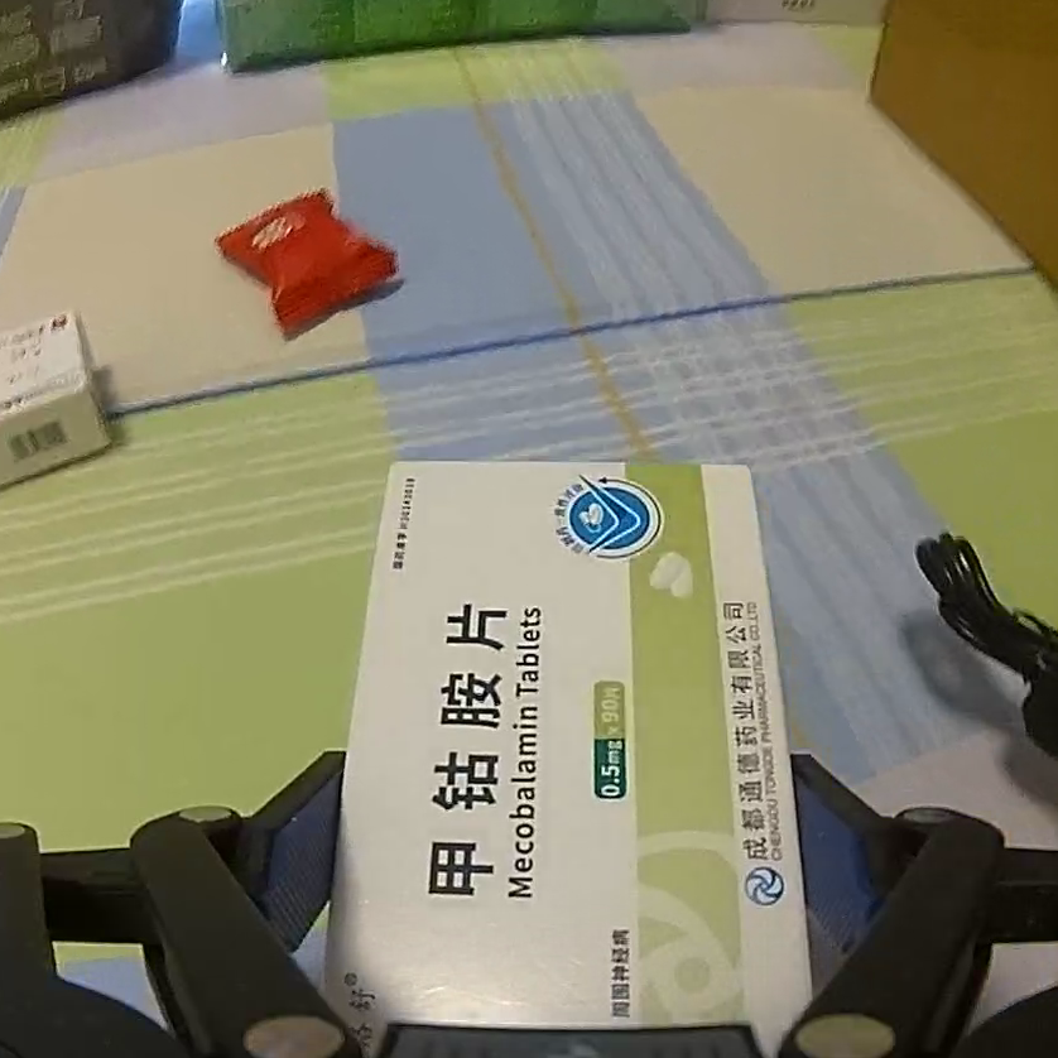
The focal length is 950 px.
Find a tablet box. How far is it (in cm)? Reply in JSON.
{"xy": [571, 736], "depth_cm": 14.2}
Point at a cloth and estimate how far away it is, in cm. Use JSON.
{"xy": [147, 671], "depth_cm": 21.5}
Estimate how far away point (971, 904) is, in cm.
7.9
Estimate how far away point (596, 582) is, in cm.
15.9
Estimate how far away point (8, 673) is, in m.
0.210
